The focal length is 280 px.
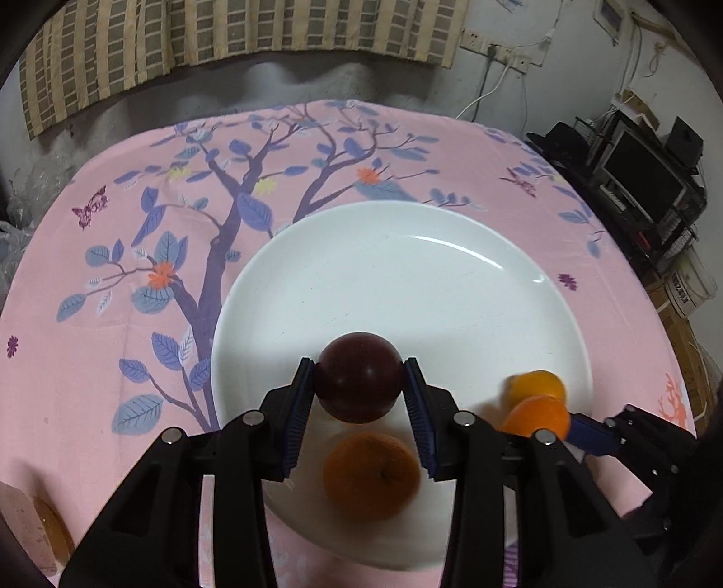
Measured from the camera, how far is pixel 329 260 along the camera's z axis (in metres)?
0.20

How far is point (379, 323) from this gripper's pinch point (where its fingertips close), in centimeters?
6.3

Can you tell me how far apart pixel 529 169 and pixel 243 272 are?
50.2 centimetres

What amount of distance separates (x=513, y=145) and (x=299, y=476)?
0.63 meters

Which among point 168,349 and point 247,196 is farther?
point 247,196

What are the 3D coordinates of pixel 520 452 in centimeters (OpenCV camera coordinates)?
(4.9, 4.6, 6.4)

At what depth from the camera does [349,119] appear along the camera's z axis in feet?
1.16

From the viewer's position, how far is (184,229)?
0.686 feet

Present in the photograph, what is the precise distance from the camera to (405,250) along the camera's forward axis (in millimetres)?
221

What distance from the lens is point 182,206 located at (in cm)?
22.3

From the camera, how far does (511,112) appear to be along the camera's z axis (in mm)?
829

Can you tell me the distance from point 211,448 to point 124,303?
0.576 feet

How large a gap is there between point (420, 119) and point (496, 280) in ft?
1.23

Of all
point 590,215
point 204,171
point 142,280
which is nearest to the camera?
point 142,280

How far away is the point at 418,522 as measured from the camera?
11.5 cm

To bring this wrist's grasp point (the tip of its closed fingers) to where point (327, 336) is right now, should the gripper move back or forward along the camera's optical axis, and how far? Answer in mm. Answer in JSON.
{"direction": "forward", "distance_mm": 46}

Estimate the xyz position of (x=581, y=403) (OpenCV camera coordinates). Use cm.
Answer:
(16.0, 7.6, 14.0)

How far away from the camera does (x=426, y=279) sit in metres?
0.21

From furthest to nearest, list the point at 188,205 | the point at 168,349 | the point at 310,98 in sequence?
the point at 310,98, the point at 188,205, the point at 168,349

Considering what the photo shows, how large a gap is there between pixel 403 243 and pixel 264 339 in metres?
0.13

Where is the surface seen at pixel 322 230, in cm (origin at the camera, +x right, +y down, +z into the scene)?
(-2.6, -5.0, 20.2)

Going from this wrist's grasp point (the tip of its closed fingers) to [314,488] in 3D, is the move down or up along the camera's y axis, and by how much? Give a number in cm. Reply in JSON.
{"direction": "down", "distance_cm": 6.3}

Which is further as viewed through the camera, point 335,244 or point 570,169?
point 570,169

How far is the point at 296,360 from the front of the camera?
163 millimetres

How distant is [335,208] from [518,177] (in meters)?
0.35

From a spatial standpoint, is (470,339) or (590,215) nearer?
(470,339)

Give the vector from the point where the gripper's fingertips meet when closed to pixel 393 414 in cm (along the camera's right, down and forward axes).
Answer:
(2.1, 3.4, 2.3)
